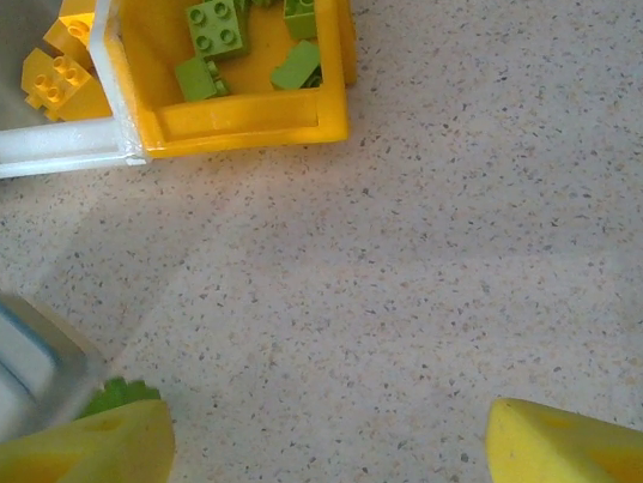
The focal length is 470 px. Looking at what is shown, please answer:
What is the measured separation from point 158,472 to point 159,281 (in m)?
0.207

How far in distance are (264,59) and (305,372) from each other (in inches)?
7.93

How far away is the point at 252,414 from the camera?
0.242 metres

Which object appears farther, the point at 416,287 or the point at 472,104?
the point at 472,104

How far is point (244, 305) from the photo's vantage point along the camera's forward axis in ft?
0.861

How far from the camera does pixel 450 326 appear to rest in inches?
9.15

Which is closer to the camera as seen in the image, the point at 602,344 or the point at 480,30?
the point at 602,344

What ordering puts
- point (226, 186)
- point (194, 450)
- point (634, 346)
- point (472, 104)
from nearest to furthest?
point (634, 346), point (194, 450), point (472, 104), point (226, 186)

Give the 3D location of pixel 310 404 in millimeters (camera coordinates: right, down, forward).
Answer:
(-5, 83, 237)

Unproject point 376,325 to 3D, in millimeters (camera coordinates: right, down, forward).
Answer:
(28, 43, 241)

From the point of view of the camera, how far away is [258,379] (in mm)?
247

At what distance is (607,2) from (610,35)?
23 mm

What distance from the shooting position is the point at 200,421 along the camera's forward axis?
0.247 metres

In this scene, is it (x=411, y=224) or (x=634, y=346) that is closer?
(x=634, y=346)

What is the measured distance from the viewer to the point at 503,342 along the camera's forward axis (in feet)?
0.736

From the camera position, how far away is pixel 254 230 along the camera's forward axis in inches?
10.86

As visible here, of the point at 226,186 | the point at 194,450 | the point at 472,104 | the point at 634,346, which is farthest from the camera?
the point at 226,186

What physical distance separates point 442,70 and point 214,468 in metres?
0.256

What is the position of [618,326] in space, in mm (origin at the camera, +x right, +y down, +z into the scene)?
(138, 39, 215)

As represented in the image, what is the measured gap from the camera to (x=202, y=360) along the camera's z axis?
25.8 cm

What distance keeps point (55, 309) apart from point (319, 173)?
7.31 inches

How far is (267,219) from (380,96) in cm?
10.1

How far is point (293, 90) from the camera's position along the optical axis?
9.69 inches
